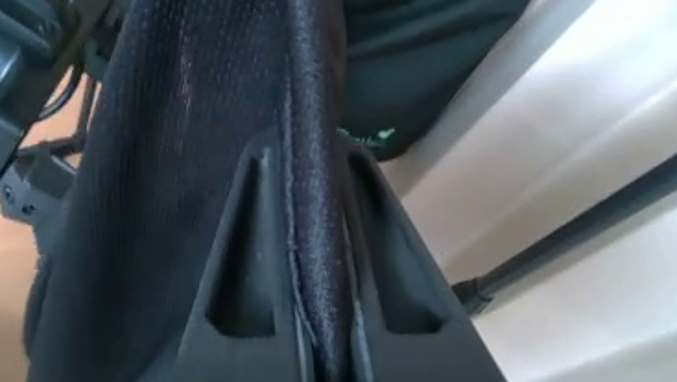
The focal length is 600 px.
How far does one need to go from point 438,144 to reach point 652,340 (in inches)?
12.68

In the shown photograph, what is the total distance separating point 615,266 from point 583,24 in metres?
0.27

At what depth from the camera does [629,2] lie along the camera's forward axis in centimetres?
56.9

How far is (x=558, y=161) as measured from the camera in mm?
683

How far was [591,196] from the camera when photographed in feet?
2.21

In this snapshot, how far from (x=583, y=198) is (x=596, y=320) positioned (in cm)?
16.0

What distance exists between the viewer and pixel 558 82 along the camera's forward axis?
2.121ft

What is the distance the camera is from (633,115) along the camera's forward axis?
60.6cm

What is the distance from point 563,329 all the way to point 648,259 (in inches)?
6.34

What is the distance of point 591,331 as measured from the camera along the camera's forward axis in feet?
2.47

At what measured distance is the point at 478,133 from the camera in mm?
743

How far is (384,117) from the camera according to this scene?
0.74m

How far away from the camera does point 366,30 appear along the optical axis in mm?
629

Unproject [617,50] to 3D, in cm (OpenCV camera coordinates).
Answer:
(25.9, -13.4, 59.3)

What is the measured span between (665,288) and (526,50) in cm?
28.5

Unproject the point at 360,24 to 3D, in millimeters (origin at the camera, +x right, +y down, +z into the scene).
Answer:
(21, -176, 629)

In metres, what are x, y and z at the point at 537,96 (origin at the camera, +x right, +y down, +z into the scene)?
(0.210, -0.103, 0.668)

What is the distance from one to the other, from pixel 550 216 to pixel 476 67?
0.632ft
